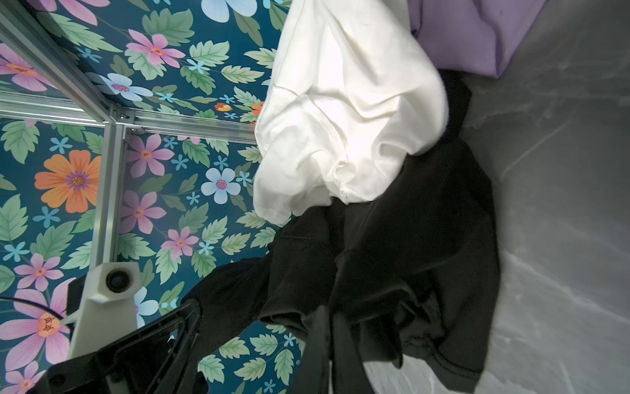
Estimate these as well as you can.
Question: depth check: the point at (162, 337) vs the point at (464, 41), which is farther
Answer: point at (162, 337)

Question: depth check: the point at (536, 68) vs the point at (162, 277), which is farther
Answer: point at (162, 277)

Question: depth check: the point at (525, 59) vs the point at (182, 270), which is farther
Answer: point at (182, 270)

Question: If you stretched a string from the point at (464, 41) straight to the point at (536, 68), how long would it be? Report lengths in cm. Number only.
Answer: 4.3

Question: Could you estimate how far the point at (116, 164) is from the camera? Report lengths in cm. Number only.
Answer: 44.6

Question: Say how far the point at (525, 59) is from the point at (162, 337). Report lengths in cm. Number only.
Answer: 30.0

